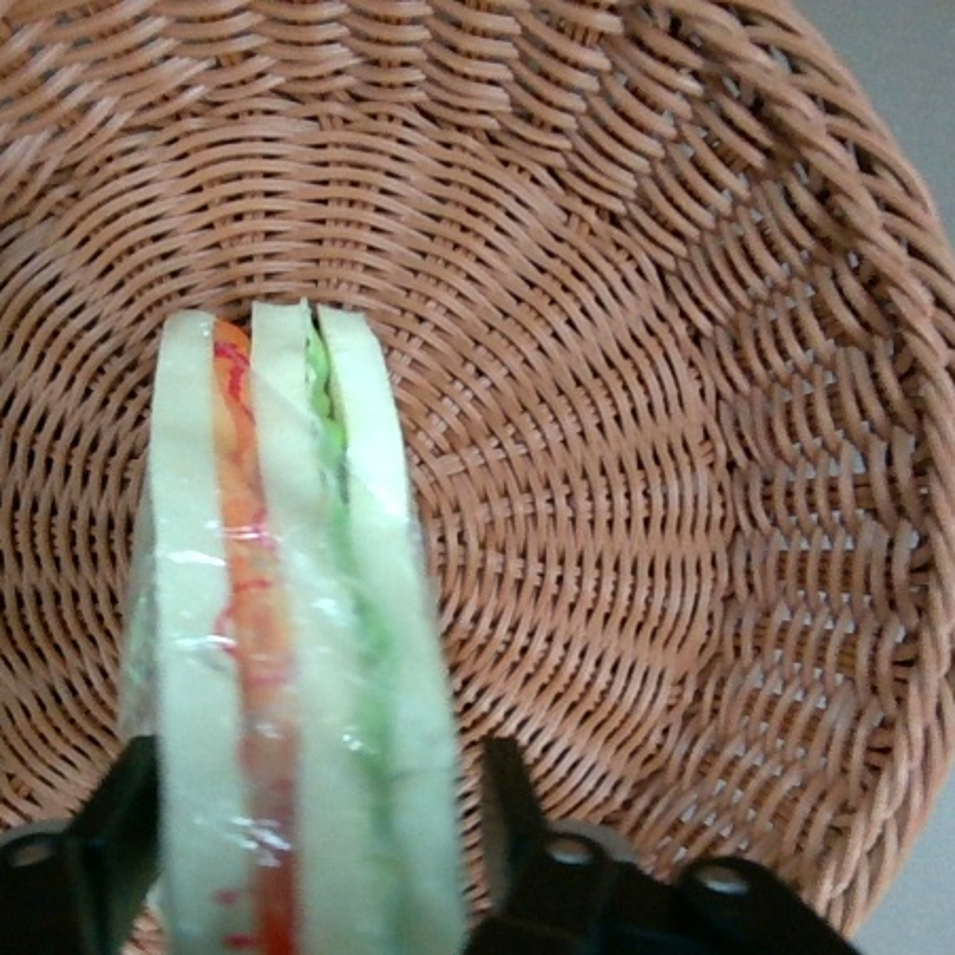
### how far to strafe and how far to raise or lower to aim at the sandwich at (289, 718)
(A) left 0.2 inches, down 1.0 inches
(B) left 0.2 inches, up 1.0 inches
B

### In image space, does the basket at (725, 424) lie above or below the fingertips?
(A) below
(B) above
B

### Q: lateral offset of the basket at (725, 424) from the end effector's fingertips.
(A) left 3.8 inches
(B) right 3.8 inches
B

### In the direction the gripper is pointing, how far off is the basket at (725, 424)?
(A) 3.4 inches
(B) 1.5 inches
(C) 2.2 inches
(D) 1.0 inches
C

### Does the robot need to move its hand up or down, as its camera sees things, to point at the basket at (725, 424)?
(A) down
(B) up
B

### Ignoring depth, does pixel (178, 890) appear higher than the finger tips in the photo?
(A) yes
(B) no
B

